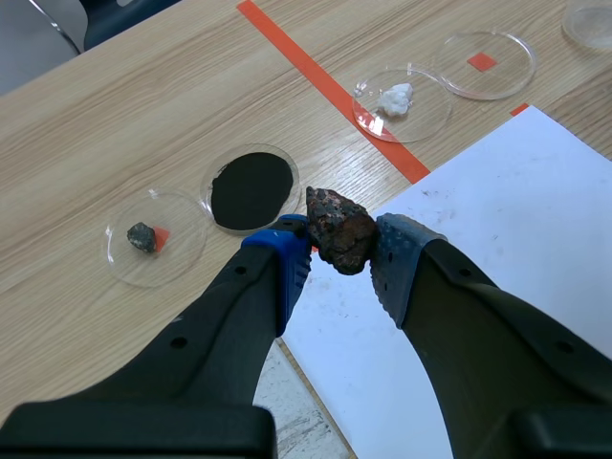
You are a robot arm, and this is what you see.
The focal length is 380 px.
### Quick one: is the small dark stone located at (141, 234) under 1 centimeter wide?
Nope.

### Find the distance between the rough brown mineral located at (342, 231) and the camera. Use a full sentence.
Seen from the camera, the rough brown mineral located at (342, 231) lies at a depth of 14.1 centimeters.

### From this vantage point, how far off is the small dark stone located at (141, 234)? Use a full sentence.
The estimated depth of the small dark stone located at (141, 234) from the camera is 30.5 centimeters.

